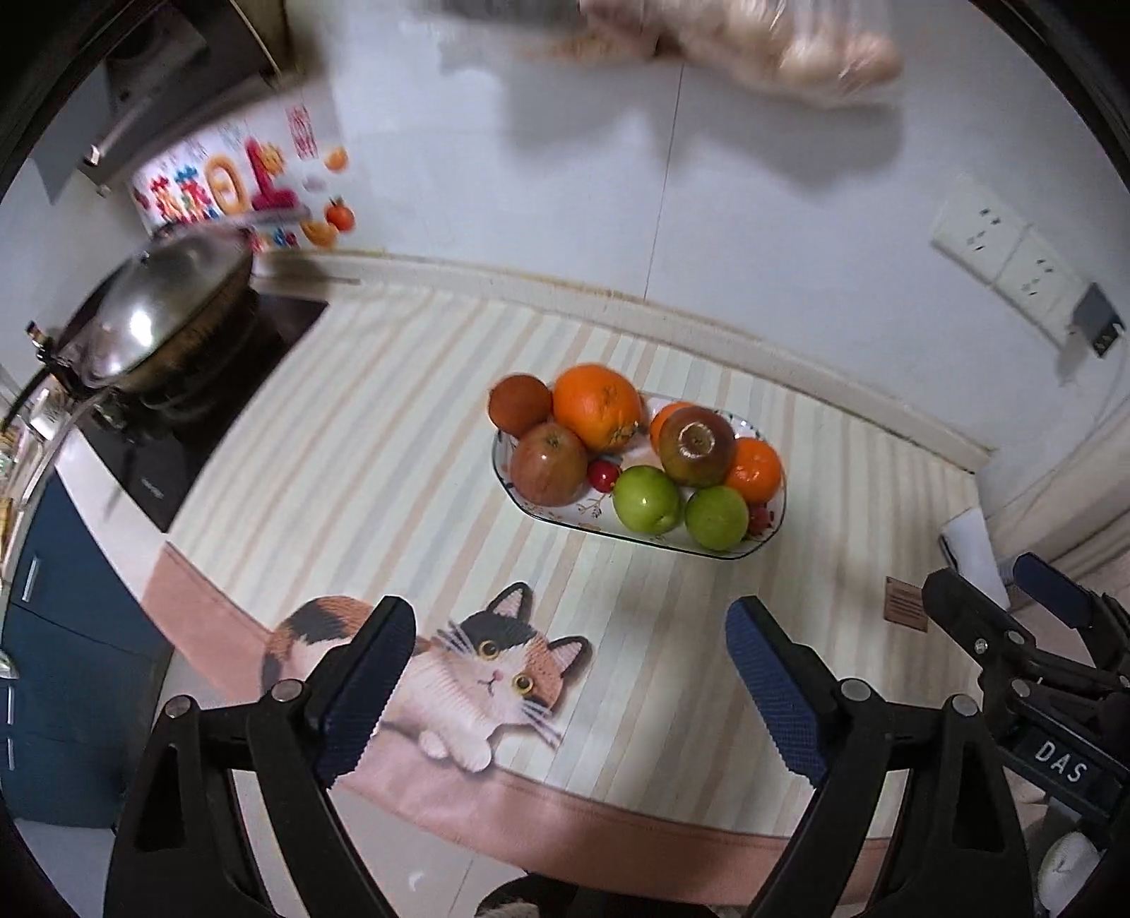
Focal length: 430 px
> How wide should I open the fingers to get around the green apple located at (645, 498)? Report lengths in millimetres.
Approx. 55 millimetres.
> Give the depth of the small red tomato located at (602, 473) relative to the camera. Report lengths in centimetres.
Approx. 37.3 centimetres.
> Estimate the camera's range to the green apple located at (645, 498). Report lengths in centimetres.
Approx. 33.2 centimetres.
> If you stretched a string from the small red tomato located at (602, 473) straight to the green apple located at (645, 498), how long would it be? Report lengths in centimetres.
Approx. 5.5 centimetres.
